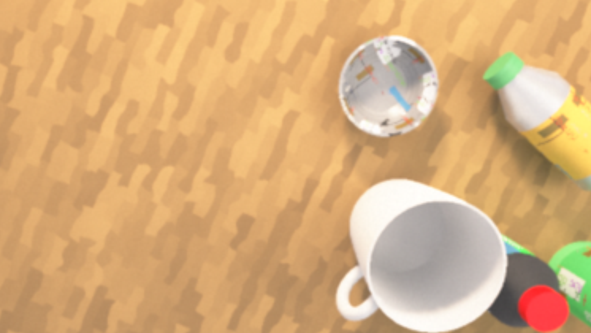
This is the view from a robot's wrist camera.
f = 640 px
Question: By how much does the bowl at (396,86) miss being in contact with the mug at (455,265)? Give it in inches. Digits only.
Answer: 1.6

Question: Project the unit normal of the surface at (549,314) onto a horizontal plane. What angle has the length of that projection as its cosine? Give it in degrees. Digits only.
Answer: 90

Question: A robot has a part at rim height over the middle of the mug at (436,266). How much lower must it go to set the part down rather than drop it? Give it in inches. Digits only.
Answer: 4.6

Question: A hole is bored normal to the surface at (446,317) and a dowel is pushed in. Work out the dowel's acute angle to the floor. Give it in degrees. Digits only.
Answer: 2

